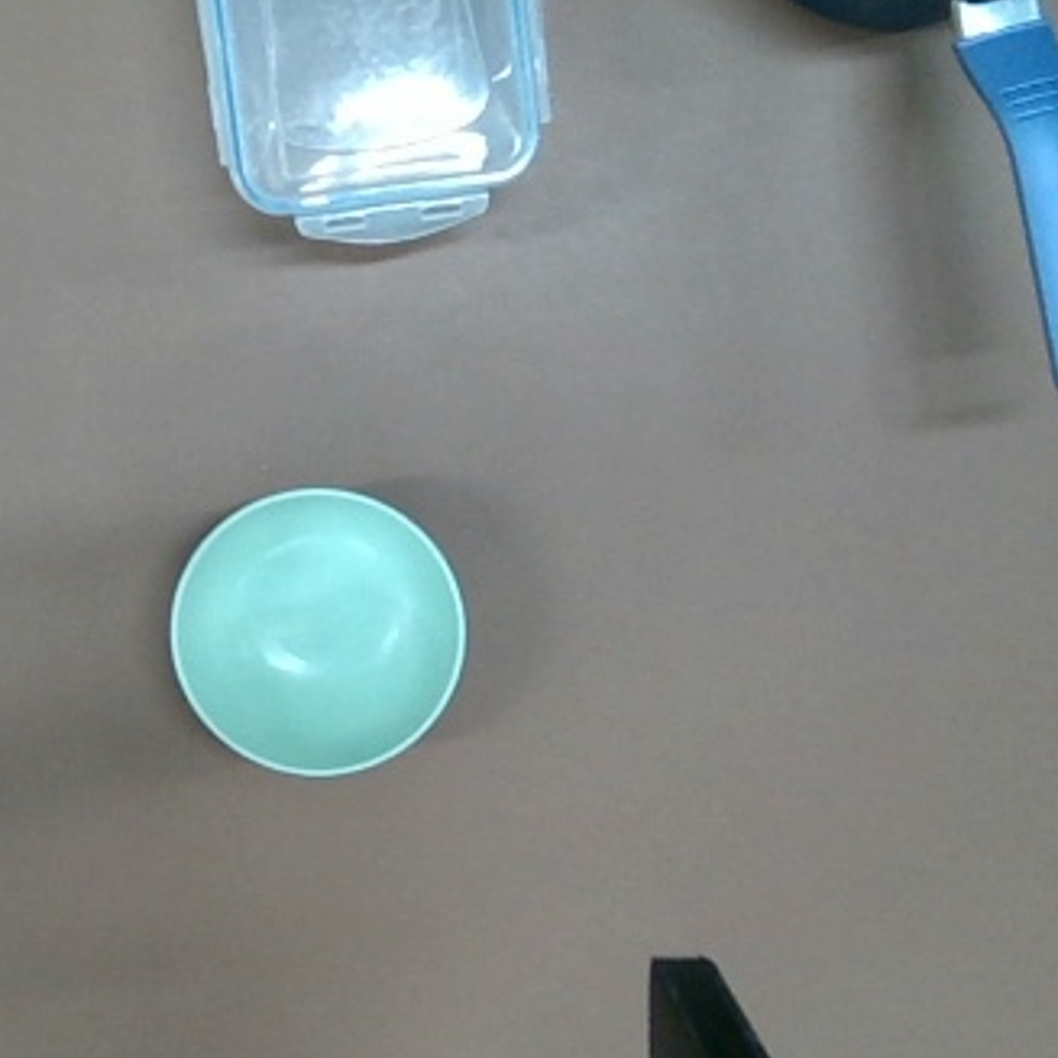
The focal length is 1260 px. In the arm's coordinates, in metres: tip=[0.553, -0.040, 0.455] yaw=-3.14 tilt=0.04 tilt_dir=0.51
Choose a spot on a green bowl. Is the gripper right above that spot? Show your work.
Green bowl: pixel (315, 622)
Spot straight below the gripper: (361, 532)
Gap right in the picture ≈ -0.023 m
Gap up in the picture ≈ -0.045 m
Picture right, in the arm's axes = (cos(yaw), sin(yaw)) = (cos(-3.14), sin(-3.14)) = (-1.000, -0.002)
Picture up, in the arm's axes = (-sin(yaw), cos(yaw)) = (0.002, -1.000)
Move = gap right × picture right + gap up × picture up = -0.023 × (-1.000, -0.002) + (-0.045) × (0.002, -1.000) = (0.023, 0.045) m
Goal = tip + move = (0.553, -0.040) + (0.023, 0.045) = (0.576, 0.005) m
Distance to move = √(0.023² + 0.045²) = 0.051 m
Lined up (within 0.02 m)? 0.051 ≥ 0.02, so no
